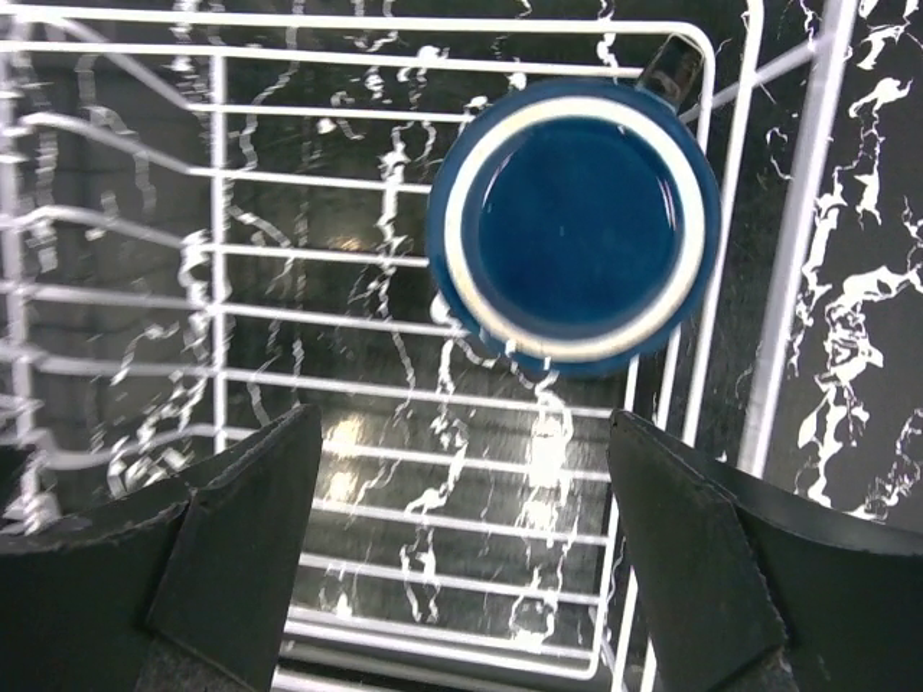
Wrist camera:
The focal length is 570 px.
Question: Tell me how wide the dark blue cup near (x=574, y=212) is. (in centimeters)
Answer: 8.0

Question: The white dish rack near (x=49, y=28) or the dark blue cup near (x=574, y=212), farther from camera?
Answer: white dish rack

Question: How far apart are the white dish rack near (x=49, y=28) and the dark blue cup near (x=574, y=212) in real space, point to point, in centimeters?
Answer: 28.3

